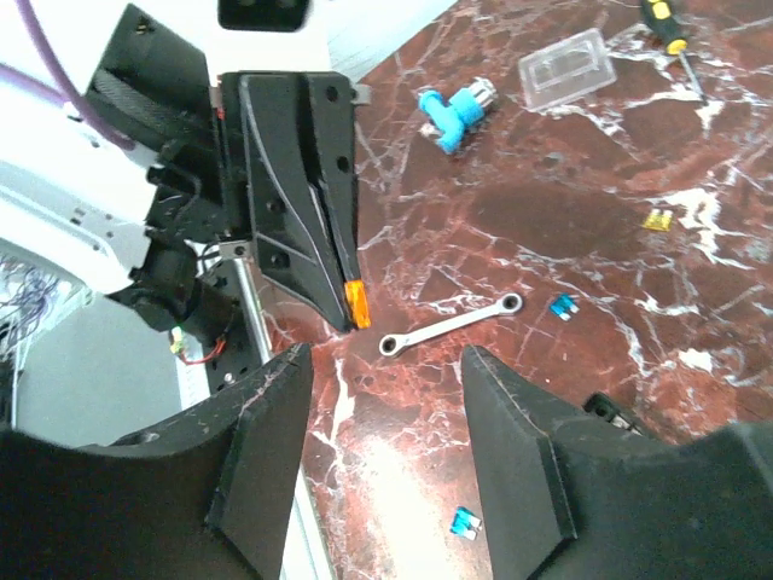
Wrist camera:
how far till the fingertips are even with the blue fuse near (465, 526)
Report lengths in centimeters. Say it as you would aloud.

One centimetre.

How far ahead of the fingertips, along the gripper's axis, is the wrench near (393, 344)? Report lengths in centimeters. Say it as you would aloud.

Seventeen centimetres.

Identify whether the blue fuse near (465, 526) is left or right of the gripper in the image.

Right.

